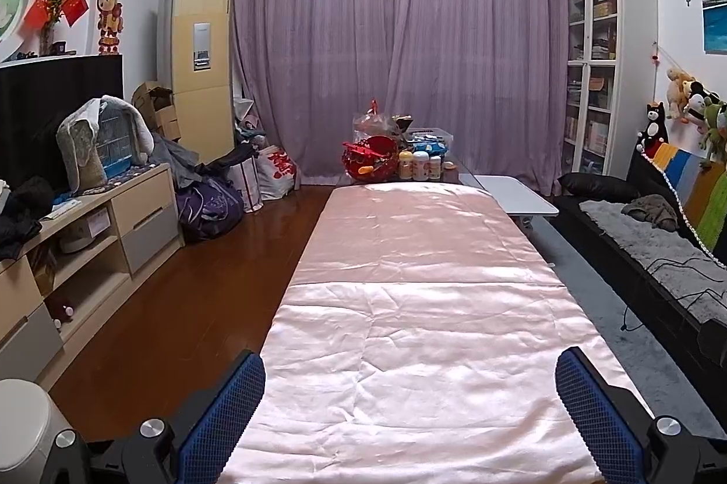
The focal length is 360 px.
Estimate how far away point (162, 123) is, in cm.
164.6
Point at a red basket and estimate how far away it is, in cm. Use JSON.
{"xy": [384, 166], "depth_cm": 127.0}
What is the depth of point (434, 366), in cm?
47.6
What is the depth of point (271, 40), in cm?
214.5
